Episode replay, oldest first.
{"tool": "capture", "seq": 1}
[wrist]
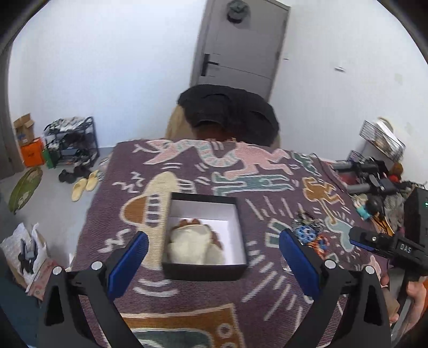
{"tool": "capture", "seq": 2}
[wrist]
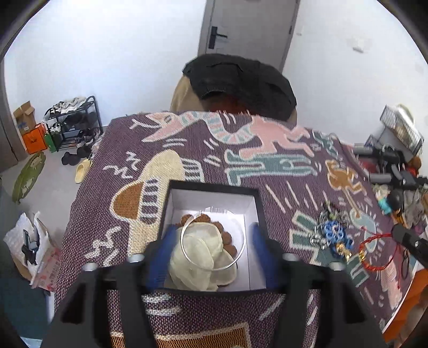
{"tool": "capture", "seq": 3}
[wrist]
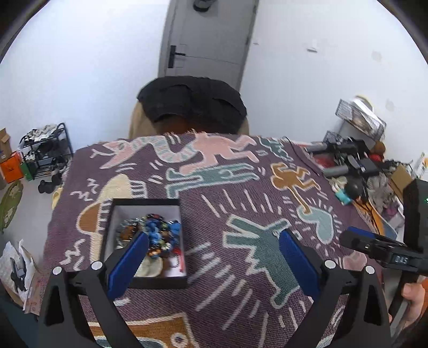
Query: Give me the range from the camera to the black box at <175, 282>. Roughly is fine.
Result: 159 millimeters
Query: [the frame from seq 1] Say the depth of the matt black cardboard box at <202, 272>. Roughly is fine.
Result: 176 millimeters
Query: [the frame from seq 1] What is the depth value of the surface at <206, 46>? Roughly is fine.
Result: 1151 millimeters
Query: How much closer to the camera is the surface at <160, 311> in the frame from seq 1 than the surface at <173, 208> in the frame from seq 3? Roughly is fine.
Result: 83 millimeters
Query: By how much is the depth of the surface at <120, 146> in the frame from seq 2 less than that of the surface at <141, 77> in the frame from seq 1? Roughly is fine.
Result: 926 millimeters
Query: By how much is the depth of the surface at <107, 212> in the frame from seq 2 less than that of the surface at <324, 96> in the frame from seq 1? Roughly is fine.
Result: 726 millimeters
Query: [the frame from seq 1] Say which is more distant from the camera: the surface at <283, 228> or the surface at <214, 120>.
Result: The surface at <214, 120>
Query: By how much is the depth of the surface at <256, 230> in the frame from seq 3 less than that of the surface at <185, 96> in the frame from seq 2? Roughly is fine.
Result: 215 millimeters
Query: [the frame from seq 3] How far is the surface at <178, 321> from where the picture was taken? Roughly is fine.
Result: 151 millimeters
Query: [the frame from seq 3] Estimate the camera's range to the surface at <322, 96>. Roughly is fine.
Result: 780 millimeters
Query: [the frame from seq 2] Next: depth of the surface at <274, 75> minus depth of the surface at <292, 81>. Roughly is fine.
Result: -703 millimeters
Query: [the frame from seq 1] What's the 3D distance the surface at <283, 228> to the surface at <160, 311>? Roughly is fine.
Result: 264 millimeters
